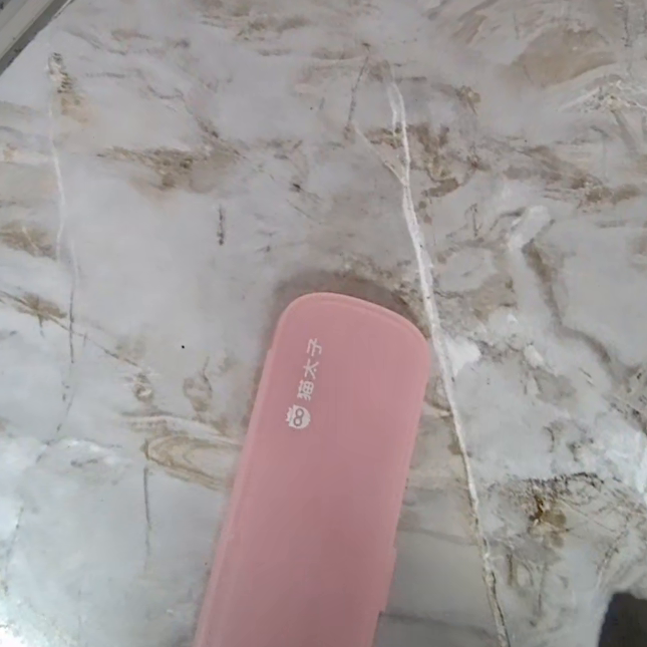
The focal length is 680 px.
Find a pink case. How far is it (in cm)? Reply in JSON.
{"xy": [305, 552], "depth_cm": 30.4}
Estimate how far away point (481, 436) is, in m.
0.329
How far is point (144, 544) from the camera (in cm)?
30.0
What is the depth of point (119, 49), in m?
0.334
